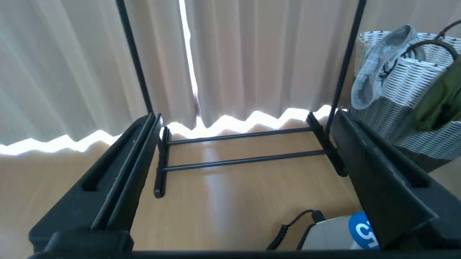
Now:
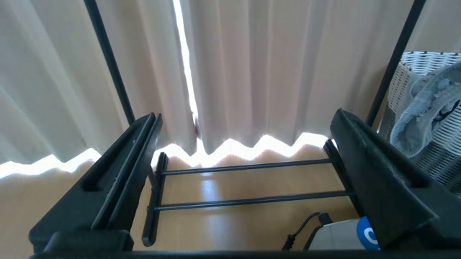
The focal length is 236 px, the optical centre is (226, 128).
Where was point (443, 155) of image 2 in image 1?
[392, 107]
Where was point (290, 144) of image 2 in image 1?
[277, 117]
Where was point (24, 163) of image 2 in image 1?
[42, 141]
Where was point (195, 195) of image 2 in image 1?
[196, 158]
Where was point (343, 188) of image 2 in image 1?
[321, 148]
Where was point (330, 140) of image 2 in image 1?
[311, 113]
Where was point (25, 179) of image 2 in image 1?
[44, 154]
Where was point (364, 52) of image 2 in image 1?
[333, 33]
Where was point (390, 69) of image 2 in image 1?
[350, 42]
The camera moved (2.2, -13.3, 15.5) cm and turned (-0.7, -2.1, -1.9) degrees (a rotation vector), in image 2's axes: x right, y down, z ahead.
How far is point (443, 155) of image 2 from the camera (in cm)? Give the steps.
Same point in image 1: (392, 107)
Lens distortion: too large to triangulate
Estimated depth ≈ 59.9 cm
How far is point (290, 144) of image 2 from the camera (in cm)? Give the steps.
Same point in image 1: (277, 117)
Lens distortion: small
With the camera's turn undone = (277, 117) rotated by (0.7, 2.1, 1.9) degrees = (287, 116)
Shift in y = 116 - 144 = -28 px
Pixels from centre = 116 - 128 = -12 px
Depth = (focal length * move down - pixels from centre * move ahead) / shift = (236 * (-13.3) - (-12) * 15.5) / (-28) = (-3138.8 - (-186)) / (-28) = -2952.8 / (-28) = 105.5 cm
